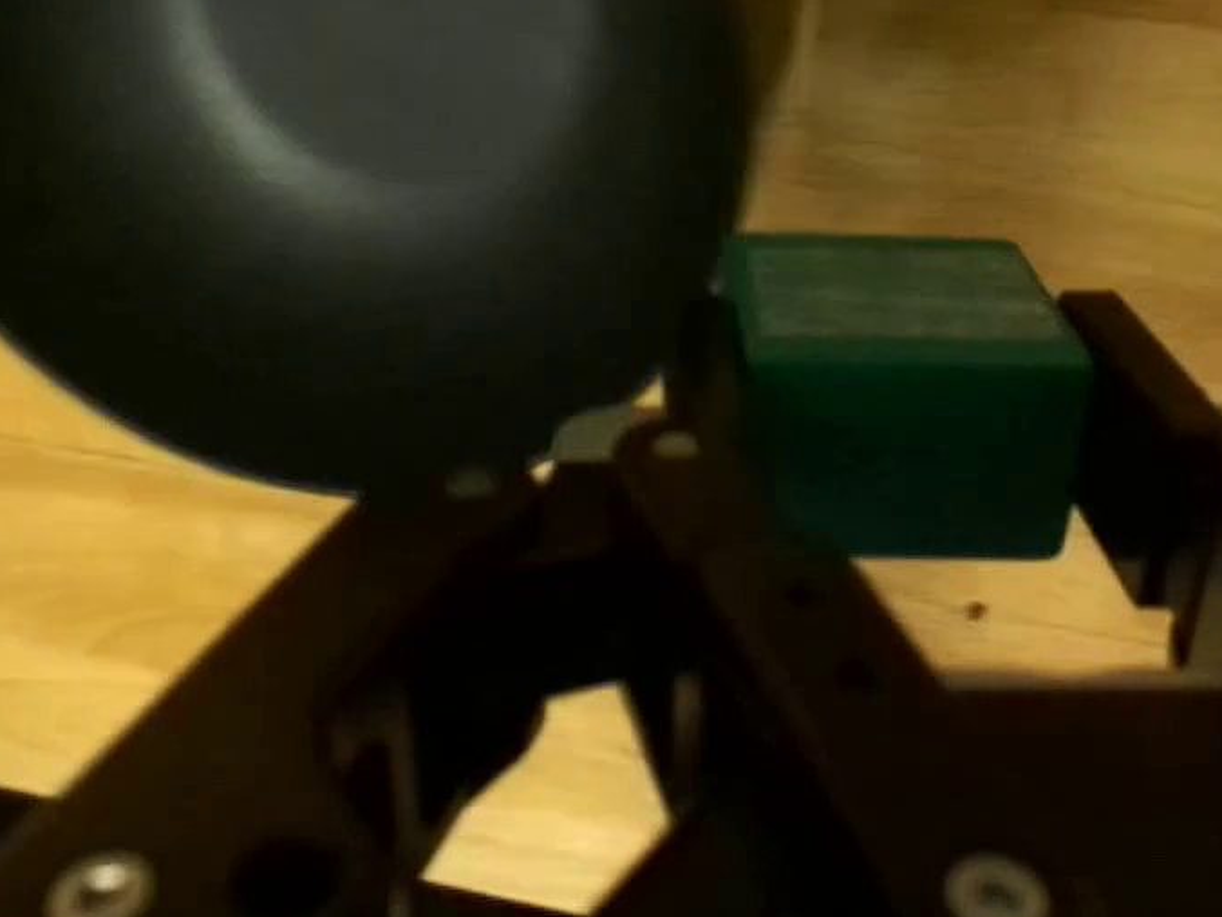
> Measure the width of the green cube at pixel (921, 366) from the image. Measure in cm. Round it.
4 cm
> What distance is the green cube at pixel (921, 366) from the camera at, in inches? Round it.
6 in
